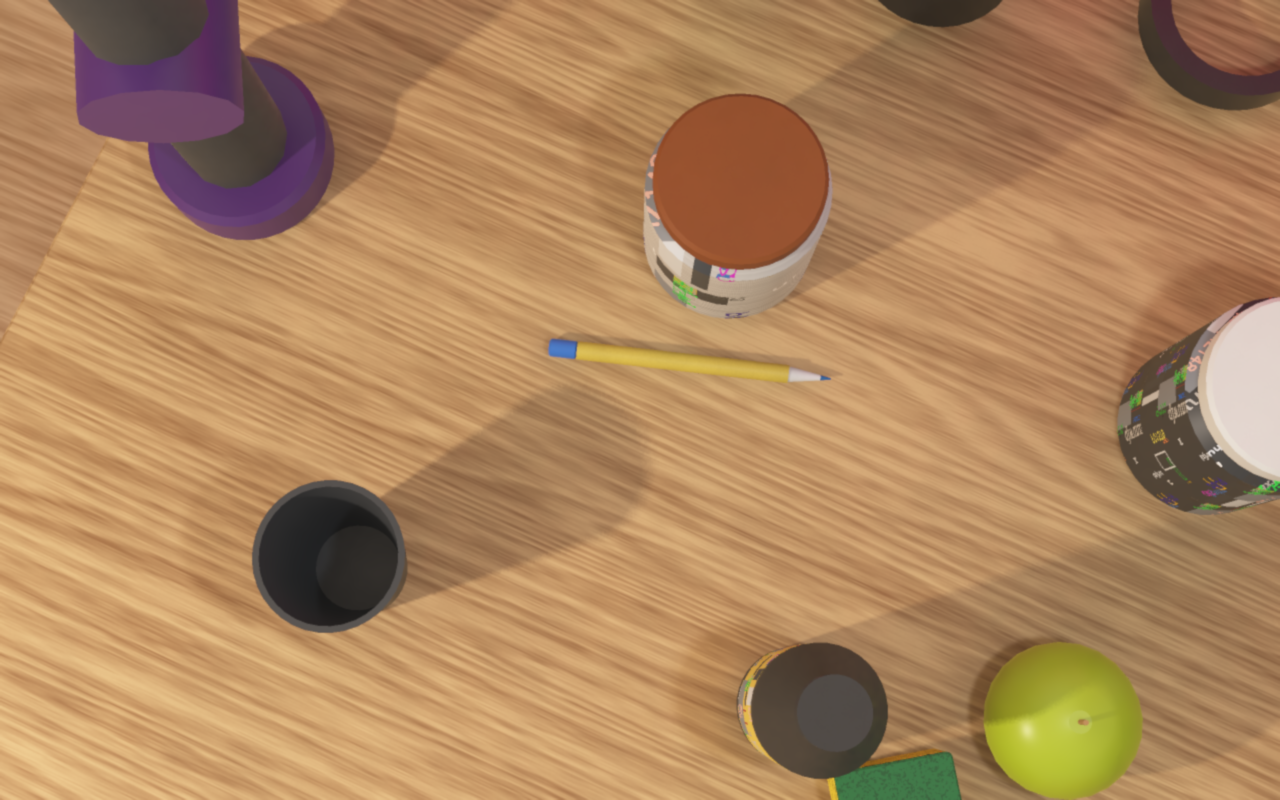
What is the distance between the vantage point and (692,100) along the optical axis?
2.988 ft

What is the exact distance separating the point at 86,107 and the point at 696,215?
262 millimetres

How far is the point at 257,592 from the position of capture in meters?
0.871

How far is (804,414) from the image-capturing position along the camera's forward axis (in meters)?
0.886

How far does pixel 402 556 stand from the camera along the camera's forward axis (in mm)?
783

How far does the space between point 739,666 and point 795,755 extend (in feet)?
0.464

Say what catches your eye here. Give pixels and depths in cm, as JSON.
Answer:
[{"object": "pen", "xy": [679, 361], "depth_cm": 88.0}, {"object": "cup", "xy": [329, 556], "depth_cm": 86.9}]

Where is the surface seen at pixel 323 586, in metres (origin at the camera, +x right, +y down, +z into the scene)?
(-0.156, 0.092, 0.867)

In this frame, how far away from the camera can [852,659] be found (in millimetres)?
739

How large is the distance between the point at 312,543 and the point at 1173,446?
409mm

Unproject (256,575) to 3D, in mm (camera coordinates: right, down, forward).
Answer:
(-170, 78, 781)

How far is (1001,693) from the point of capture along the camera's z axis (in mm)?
818

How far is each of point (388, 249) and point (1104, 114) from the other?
1.233 feet

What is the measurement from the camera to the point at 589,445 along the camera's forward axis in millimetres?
883

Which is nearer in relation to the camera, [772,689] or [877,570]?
[772,689]

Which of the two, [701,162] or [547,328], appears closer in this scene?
[701,162]

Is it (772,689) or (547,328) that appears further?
(547,328)

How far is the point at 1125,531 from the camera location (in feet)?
2.879
